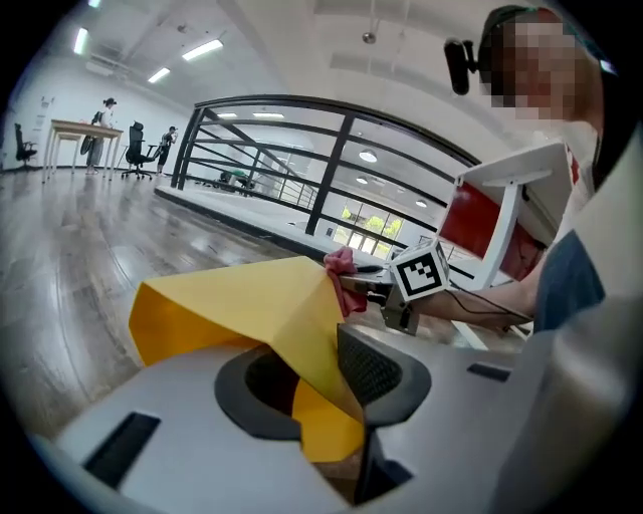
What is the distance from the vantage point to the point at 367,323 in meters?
0.45

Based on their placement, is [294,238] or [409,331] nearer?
[409,331]

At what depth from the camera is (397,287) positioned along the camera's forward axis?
20.7cm

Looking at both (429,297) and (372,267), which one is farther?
(372,267)

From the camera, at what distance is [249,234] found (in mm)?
891

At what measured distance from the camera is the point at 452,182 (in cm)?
73.4

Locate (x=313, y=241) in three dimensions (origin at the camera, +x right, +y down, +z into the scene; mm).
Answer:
(-46, -66, 903)

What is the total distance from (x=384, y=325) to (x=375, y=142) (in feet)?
3.18

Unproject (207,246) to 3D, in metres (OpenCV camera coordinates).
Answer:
(-0.494, -0.026, 0.567)

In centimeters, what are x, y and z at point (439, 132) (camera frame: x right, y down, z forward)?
(71.9, -73.7, 63.5)

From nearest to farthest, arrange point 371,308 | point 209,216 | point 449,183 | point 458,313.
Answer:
point 458,313
point 371,308
point 449,183
point 209,216

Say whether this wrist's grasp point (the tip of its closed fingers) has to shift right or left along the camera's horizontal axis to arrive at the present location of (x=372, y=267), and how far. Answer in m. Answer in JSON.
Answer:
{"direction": "right", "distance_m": 0.095}

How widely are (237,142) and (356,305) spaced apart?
4.390 feet

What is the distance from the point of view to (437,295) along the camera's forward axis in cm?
21.2

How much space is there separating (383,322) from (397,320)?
0.925 feet

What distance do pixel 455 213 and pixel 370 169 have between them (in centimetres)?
55.5

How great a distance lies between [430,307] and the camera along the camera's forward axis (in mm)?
220

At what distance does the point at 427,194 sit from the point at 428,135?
1.255 ft

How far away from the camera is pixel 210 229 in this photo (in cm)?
75.4

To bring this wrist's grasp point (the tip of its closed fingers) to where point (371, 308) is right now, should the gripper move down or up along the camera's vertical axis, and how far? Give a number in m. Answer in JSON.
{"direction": "down", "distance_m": 0.162}

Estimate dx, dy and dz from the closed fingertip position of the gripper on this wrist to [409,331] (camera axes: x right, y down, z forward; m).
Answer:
(0.149, 0.089, 0.121)

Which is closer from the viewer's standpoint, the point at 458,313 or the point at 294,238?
the point at 458,313

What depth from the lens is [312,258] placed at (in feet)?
2.81

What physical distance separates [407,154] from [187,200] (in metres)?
1.65

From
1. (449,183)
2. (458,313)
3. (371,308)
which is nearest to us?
(458,313)

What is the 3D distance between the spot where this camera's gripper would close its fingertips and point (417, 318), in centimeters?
21.7

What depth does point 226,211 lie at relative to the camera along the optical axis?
950 mm
